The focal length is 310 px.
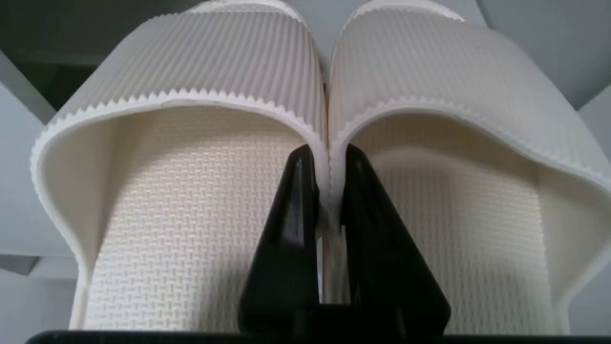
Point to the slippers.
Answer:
(181, 229)

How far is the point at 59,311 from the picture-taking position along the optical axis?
1.487 ft
